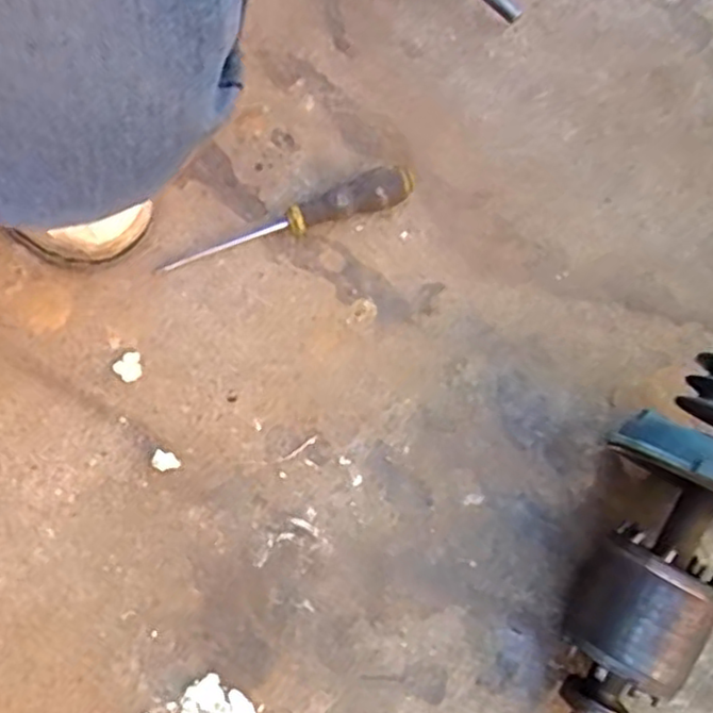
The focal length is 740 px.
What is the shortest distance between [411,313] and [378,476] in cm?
11.8

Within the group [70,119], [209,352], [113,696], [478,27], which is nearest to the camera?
[70,119]

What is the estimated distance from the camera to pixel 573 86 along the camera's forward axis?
0.59 meters

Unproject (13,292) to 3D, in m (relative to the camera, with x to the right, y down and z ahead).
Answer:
(-0.239, -0.045, 0.518)

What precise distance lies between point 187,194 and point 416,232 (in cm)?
17.1

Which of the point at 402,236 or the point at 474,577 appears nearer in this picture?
the point at 474,577

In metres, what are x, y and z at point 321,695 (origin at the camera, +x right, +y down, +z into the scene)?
(-0.021, 0.207, 0.454)

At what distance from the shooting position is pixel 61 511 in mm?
486

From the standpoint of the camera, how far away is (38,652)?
0.46 meters

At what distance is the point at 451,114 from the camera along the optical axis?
58.0cm

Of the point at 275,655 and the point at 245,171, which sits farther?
the point at 245,171

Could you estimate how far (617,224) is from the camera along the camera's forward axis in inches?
21.55

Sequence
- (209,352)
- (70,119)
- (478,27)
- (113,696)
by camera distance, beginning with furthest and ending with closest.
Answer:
1. (478,27)
2. (209,352)
3. (113,696)
4. (70,119)

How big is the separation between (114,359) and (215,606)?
18.0 cm

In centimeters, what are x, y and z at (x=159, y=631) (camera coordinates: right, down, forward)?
(-12.4, 17.3, 46.7)

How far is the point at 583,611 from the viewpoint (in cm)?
41.6

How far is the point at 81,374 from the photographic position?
20.14 inches

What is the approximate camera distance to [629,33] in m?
0.63

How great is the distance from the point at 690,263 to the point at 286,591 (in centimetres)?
35.7

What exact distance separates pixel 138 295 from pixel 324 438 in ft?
0.55

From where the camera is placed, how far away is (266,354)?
51.7 cm

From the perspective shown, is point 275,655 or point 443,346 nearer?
point 275,655

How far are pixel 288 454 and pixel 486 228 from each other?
0.727 feet
